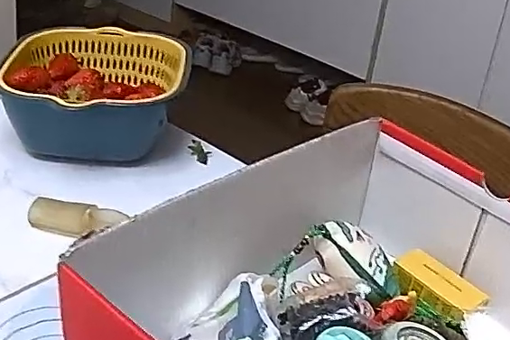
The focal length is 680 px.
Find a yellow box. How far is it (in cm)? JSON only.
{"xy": [421, 273], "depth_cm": 48.1}
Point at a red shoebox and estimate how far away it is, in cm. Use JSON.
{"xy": [131, 286], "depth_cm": 37.8}
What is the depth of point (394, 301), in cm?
44.3
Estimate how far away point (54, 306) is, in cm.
44.9
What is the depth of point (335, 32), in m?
2.328
